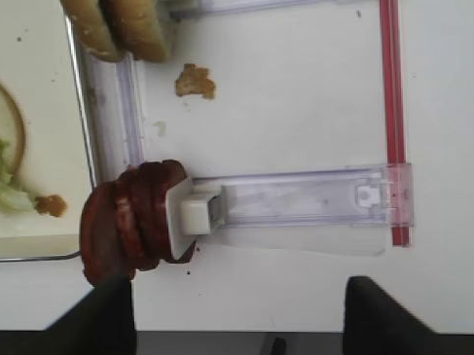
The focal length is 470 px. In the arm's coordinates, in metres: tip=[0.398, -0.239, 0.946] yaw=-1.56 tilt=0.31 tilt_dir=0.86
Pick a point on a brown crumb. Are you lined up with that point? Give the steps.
Brown crumb: pixel (193, 82)
Spot straight below the gripper: (306, 184)
Error right in the image ≈ -0.072 m
Error up in the image ≈ 0.062 m
Image right, in the arm's axes = (cos(yaw), sin(yaw)) = (cos(-1.56), sin(-1.56)) = (0.011, -1.000)
Image up, in the arm's axes = (-sin(yaw), cos(yaw)) = (1.000, 0.011)
Move = error right × image right + error up × image up = -0.072 × (0.011, -1.000) + 0.062 × (1.000, 0.011) = (0.061, 0.073) m
New position = tip + move = (0.398, -0.239) + (0.061, 0.073) = (0.459, -0.166) m
Distance to move = √(0.061² + 0.073²) = 0.095 m
Lined up (within 0.02 m)? 0.095 ≥ 0.02, so no
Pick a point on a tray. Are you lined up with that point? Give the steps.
Tray: pixel (0, 4)
Spot straight below the gripper: (306, 184)
Error right in the image ≈ -0.199 m
Error up in the image ≈ 0.110 m
Image right, in the arm's axes = (cos(yaw), sin(yaw)) = (cos(-1.56), sin(-1.56)) = (0.011, -1.000)
Image up, in the arm's axes = (-sin(yaw), cos(yaw)) = (1.000, 0.011)
Move = error right × image right + error up × image up = -0.199 × (0.011, -1.000) + 0.110 × (1.000, 0.011) = (0.108, 0.200) m
New position = tip + move = (0.398, -0.239) + (0.108, 0.200) = (0.506, -0.039) m
Distance to move = √(0.108² + 0.200²) = 0.227 m
Lined up (within 0.02 m)? 0.227 ≥ 0.02, so no
